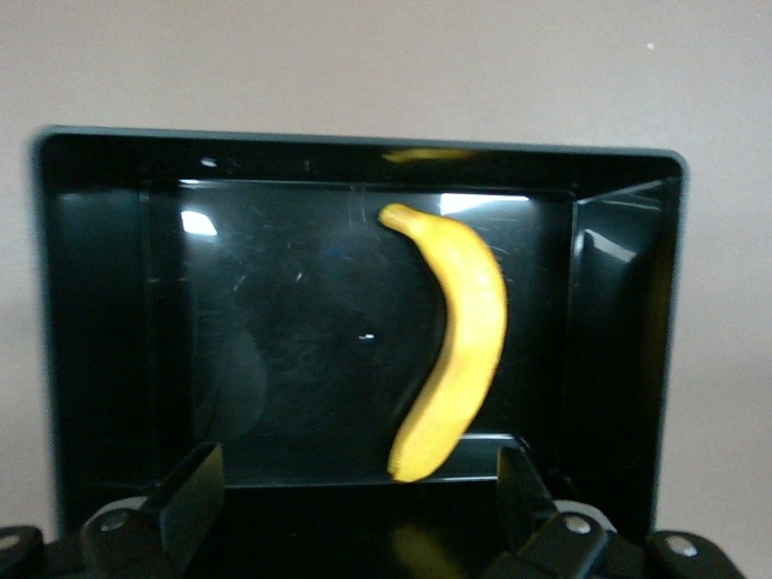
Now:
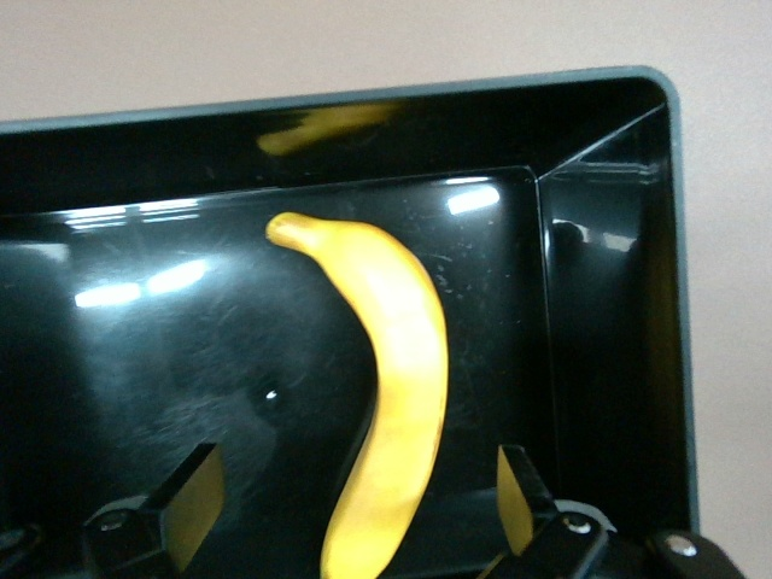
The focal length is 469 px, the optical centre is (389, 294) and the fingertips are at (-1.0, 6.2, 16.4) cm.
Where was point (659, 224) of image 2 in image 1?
[663, 250]
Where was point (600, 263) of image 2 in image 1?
[616, 269]
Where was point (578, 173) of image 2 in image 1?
[609, 202]
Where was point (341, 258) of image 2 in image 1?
[439, 243]
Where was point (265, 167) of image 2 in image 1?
[383, 169]
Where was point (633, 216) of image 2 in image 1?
[646, 241]
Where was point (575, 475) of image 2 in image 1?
[573, 424]
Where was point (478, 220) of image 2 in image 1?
[530, 225]
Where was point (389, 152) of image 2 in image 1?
[474, 172]
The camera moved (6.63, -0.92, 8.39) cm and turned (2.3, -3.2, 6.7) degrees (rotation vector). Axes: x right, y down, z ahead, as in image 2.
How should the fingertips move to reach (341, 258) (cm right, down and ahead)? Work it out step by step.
In image 1: (439, 243)
Lens distortion: small
Without the rotation = (439, 243) rotated by (-2.3, 3.2, -6.7) degrees = (460, 255)
Disparity in x = 460 - 341 = 119 px
Pixels from centre = 460 - 389 = 71 px
Depth = (focal length * move right - pixels from centre * move ahead) / disparity = (469 * 6.63 - 71 * 8.39) / 119 = (3109.47 - 595.69) / 119 = 2513.78 / 119 = 21.1 cm
Right of the camera = (x - centre x) * depth / focal length = (341 - 389) * 21.1 / 469 = -2.2 cm
Down from the camera = (y - centre y) * depth / focal length = (258 - 294) * 21.1 / 469 = -1.6 cm
From the fingertips = (right, down, depth) - fingertips = (-2.2, -1.6, 21.1) - (-1.0, 6.2, 16.4) = (-1.2, -7.8, 4.7) cm
Between the fingers? no
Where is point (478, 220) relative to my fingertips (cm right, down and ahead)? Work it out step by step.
In image 1: (530, 225)
Lens distortion: small
Without the rotation = (530, 225) rotated by (-2.3, 3.2, -6.7) degrees = (550, 225)
Disparity in x = 550 - 478 = 72 px
Pixels from centre = 550 - 389 = 161 px
Depth = (focal length * move right - pixels from centre * move ahead) / disparity = (469 * 6.63 - 161 * 8.39) / 72 = (3109.47 - 1350.79) / 72 = 1758.68 / 72 = 24.4 cm
Right of the camera = (x - centre x) * depth / focal length = (478 - 389) * 24.4 / 469 = 4.6 cm
Down from the camera = (y - centre y) * depth / focal length = (220 - 294) * 24.4 / 469 = -3.8 cm
From the fingertips = (right, down, depth) - fingertips = (4.6, -3.8, 24.4) - (-1.0, 6.2, 16.4) = (5.6, -10.0, 8.0) cm
Between the fingers? no
